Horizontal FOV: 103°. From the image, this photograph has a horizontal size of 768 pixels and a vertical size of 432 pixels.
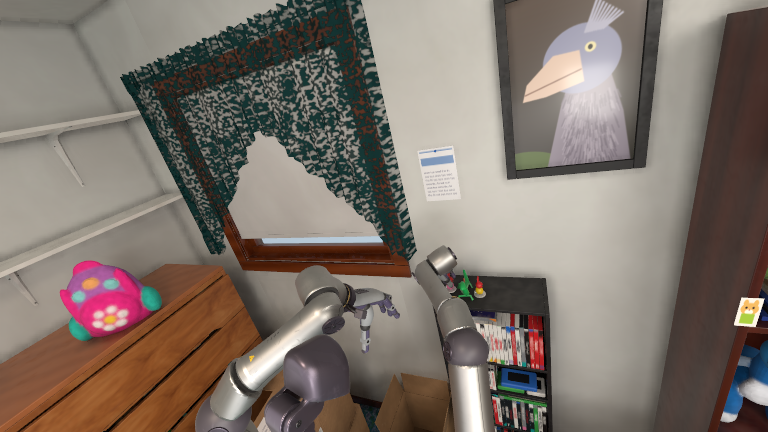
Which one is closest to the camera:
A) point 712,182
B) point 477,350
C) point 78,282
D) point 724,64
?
point 477,350

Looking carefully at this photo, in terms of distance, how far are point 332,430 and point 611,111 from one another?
1.508 m

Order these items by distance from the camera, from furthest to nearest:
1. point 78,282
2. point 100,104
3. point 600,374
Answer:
point 100,104 > point 600,374 > point 78,282

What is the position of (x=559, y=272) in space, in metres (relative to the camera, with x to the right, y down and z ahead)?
(0.637, 0.205, 1.113)

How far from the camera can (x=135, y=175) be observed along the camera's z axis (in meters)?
1.655

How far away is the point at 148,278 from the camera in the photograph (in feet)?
5.276

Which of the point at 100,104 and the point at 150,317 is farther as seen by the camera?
the point at 100,104

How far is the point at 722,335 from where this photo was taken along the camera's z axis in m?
0.757

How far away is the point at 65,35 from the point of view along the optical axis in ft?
4.678

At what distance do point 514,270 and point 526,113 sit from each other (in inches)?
22.93

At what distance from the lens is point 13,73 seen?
127.5 cm

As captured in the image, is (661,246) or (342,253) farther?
(342,253)

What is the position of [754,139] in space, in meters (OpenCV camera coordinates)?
(0.747, -0.154, 0.618)

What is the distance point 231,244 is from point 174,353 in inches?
23.94

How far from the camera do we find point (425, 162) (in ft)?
3.640

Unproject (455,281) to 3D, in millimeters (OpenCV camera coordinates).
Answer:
(287, 263, 1233)

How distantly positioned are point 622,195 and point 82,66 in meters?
2.335

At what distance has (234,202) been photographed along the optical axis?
63.24 inches

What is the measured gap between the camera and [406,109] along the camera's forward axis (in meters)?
1.051

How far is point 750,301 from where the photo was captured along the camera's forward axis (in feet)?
2.177

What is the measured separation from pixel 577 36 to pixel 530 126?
24.2cm

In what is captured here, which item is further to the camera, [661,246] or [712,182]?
[661,246]

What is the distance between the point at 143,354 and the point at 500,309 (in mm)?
1368
